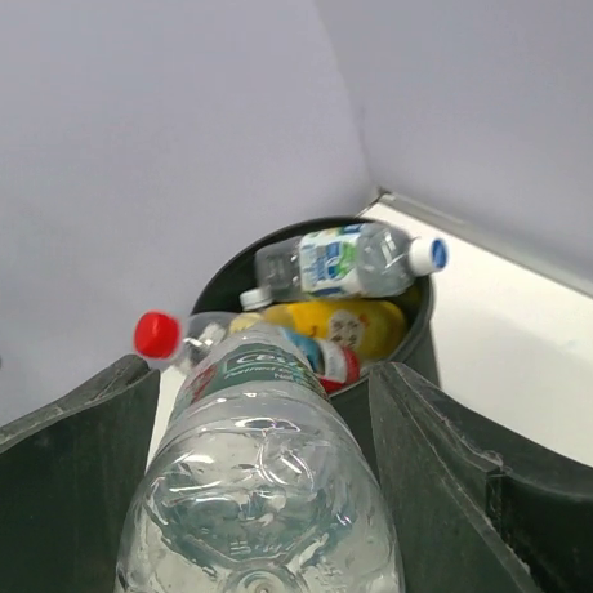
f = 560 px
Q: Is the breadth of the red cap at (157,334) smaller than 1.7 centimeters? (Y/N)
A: N.
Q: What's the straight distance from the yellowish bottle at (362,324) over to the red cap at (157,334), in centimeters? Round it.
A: 22 centimeters.
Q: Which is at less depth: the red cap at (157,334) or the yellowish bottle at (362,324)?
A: The red cap.
